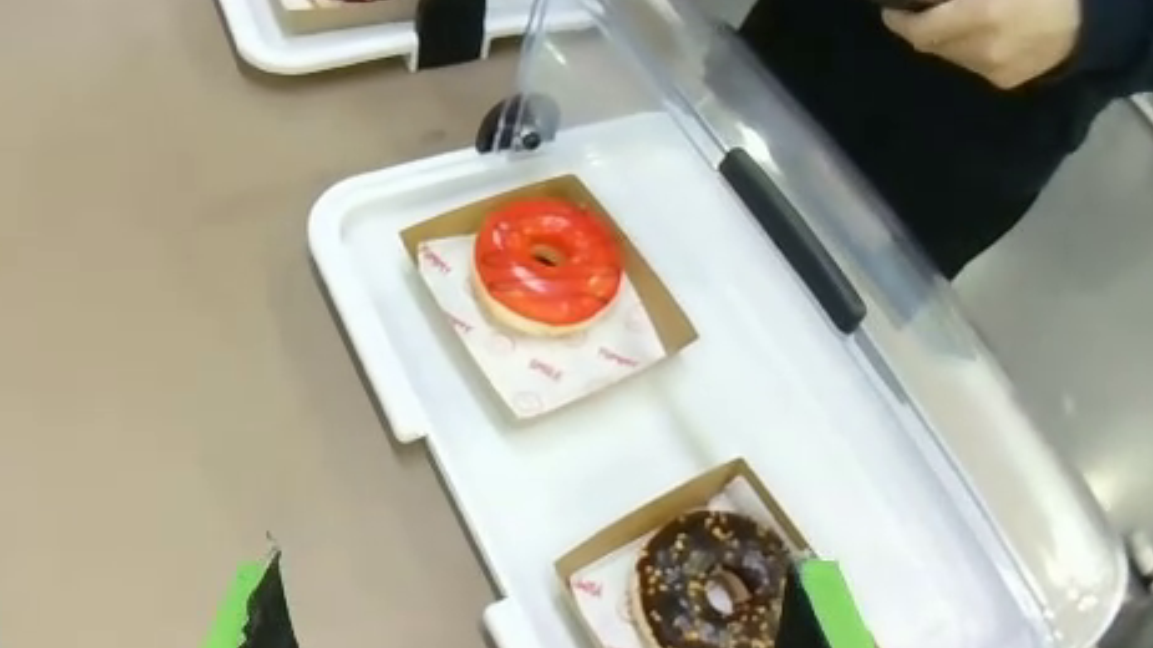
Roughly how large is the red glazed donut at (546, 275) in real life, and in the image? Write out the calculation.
True size ≈ 8.8 cm
Opposite edges: (474, 266), (621, 266)
Apparent size = 621 - 474 = 147 px
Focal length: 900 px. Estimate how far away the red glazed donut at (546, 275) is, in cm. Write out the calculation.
Depth = focal length * true size / apparent size = 900 * 8.8 / 147 = 53.9 cm
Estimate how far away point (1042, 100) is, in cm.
61.2
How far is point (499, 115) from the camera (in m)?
0.555
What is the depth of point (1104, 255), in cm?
211.5
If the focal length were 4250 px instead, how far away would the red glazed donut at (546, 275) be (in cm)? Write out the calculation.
Depth = focal length * true size / apparent size = 4250 * 8.8 / 147 = 254.4 cm
